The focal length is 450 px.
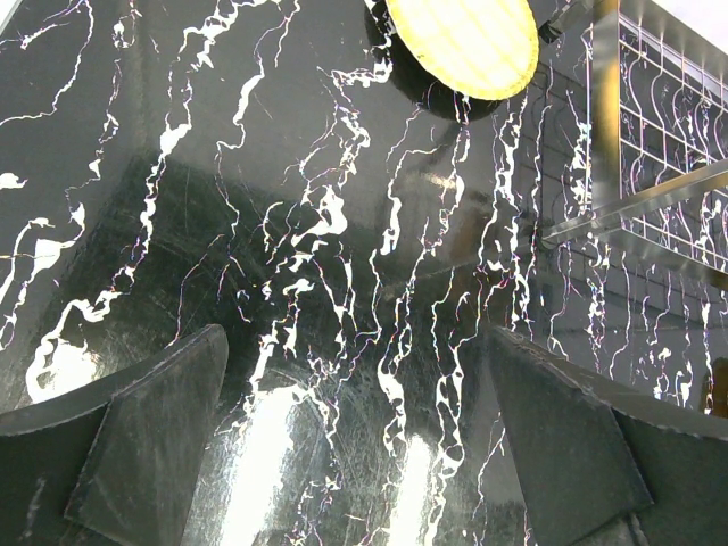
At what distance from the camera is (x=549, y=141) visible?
47.1 cm

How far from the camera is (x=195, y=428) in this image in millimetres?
116

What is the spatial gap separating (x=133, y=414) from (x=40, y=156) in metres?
0.264

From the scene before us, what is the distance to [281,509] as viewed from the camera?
292 millimetres

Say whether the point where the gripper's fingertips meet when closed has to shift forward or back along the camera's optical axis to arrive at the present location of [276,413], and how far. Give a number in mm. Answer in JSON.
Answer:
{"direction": "forward", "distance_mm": 153}

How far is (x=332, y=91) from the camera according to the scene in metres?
0.369

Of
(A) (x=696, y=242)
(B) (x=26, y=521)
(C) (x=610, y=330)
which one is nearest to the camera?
(B) (x=26, y=521)

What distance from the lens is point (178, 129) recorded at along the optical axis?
310mm

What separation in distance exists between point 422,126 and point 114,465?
37.8 centimetres

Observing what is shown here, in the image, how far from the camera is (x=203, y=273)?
0.981 feet

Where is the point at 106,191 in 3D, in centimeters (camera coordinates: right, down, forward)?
(-16.7, -5.5, 28.3)

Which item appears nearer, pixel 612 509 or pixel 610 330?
pixel 612 509

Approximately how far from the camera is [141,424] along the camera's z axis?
0.088m

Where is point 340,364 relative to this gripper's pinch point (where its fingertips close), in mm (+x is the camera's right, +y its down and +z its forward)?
(-17, 45, 178)

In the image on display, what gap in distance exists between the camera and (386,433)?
33.2 cm

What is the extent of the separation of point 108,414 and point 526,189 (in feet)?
1.421

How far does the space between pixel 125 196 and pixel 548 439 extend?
287 millimetres

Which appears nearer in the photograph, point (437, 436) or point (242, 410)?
point (242, 410)

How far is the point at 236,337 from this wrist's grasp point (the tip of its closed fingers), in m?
0.175

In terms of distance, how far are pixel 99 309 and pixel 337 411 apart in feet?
0.556

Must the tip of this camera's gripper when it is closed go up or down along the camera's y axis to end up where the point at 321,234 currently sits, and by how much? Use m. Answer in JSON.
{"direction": "up", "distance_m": 0.052}

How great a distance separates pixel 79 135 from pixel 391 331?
25.4cm

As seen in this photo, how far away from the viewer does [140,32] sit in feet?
1.022

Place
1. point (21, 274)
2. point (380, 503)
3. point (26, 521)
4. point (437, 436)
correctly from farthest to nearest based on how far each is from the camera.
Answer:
1. point (437, 436)
2. point (380, 503)
3. point (21, 274)
4. point (26, 521)

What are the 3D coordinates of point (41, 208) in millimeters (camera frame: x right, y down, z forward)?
(-197, -42, 267)

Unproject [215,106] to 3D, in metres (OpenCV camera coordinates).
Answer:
(-0.110, -0.126, 0.324)

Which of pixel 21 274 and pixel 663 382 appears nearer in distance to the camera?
pixel 21 274
